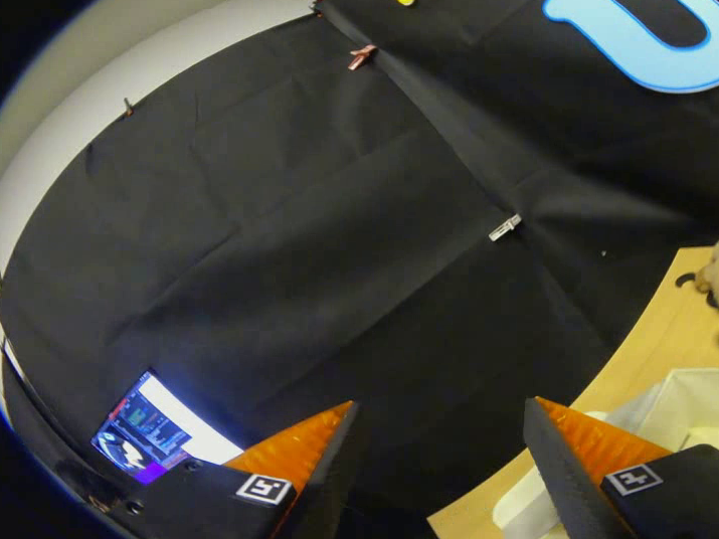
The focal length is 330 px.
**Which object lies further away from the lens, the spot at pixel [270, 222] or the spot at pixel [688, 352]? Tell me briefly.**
The spot at pixel [270, 222] is the more distant one.

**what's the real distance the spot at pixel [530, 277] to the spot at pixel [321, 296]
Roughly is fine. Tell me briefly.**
Looks like 52 cm.

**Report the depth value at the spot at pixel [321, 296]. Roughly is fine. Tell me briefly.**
About 76 cm from the camera.

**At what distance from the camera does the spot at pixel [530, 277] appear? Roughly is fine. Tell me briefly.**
I'd estimate 76 cm.

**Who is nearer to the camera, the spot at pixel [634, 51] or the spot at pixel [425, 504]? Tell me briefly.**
the spot at pixel [634, 51]

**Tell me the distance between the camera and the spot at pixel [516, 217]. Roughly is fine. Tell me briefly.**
The camera is 78 cm from the spot at pixel [516, 217].

